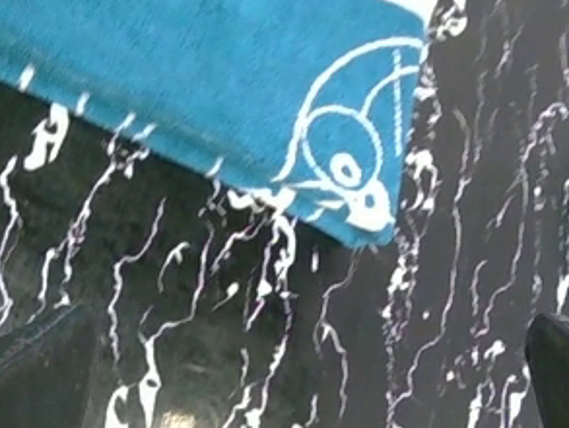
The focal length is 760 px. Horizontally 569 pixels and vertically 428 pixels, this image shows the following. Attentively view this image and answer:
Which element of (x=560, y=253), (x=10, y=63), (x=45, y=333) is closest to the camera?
(x=45, y=333)

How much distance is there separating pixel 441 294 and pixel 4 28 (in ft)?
1.058

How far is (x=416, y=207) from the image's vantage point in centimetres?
50.0

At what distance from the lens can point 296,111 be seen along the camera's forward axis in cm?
39.7

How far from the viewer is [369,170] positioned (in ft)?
1.379

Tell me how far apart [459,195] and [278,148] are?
19.0cm

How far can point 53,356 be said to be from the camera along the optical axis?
0.417ft

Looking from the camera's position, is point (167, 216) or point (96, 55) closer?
point (96, 55)

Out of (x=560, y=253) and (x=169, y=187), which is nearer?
(x=169, y=187)

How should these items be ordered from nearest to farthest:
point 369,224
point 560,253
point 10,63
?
point 10,63 < point 369,224 < point 560,253

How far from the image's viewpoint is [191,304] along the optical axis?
0.390m

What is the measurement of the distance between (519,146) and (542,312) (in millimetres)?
130

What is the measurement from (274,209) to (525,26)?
294mm

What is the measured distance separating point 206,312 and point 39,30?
159mm

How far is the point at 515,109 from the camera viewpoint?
1.894 feet

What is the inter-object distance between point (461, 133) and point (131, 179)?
0.260 metres

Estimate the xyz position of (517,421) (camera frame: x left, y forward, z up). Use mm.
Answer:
(-175, 555, -155)

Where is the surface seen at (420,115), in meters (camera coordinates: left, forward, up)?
(-0.092, 0.507, 0.066)

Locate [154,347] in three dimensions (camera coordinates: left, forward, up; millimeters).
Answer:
(64, 375, -66)

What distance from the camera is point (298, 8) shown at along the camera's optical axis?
16.11 inches

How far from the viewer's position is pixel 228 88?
0.377 m

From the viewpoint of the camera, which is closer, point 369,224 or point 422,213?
point 369,224

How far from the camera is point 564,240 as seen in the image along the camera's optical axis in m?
0.608
